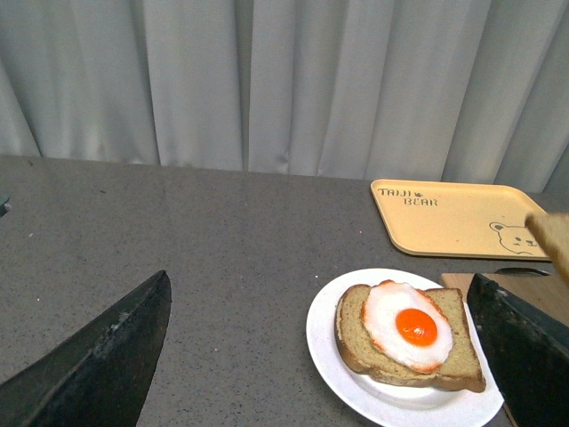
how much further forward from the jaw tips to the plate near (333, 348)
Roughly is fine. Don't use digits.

One hundred seventy-two millimetres

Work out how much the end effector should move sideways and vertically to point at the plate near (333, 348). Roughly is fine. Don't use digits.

Right by forty-two millimetres, then down by two hundred thirty-three millimetres

